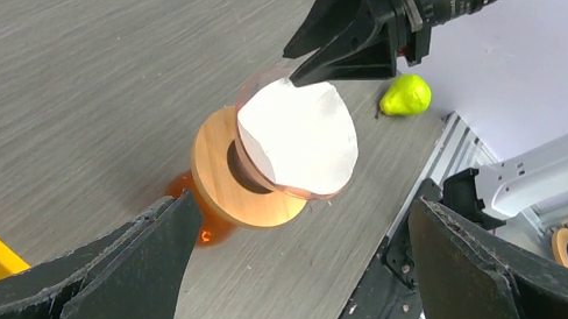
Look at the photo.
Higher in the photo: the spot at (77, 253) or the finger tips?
the finger tips

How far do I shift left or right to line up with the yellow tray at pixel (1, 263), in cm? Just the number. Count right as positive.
-23.2

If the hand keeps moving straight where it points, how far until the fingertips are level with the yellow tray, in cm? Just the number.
7.4

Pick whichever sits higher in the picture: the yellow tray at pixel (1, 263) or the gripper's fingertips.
the gripper's fingertips

